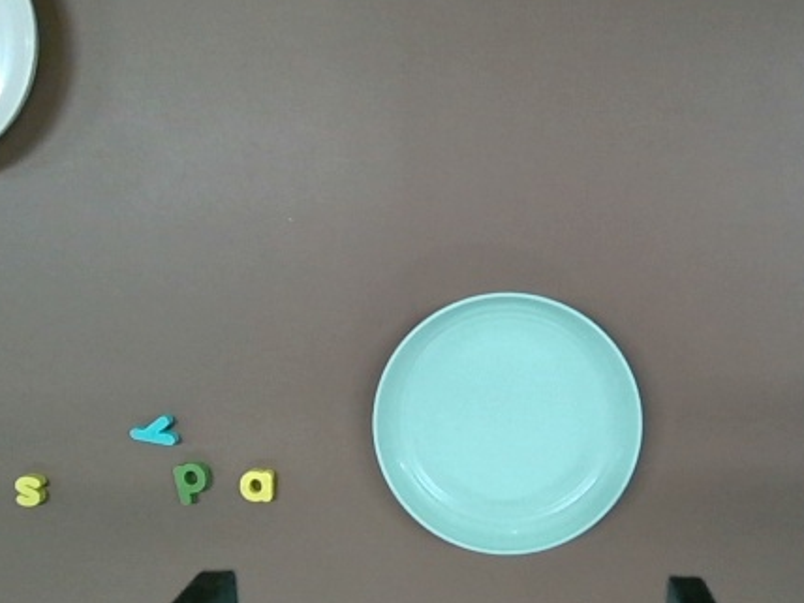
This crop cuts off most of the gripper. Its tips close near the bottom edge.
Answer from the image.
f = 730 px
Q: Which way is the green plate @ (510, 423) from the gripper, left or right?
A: Right.
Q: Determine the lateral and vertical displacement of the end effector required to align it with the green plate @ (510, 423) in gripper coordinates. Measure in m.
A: 0.017 meters right, then 0.059 meters down.
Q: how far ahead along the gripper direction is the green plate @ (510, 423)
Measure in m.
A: 0.389 meters.
